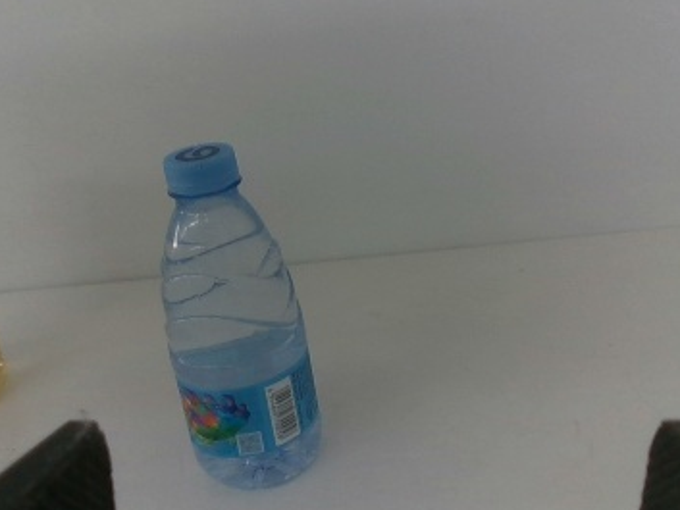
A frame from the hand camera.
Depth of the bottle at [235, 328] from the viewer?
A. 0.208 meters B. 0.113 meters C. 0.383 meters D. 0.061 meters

C

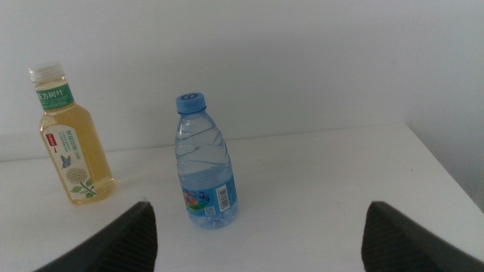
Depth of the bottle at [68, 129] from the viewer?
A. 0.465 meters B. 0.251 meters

A

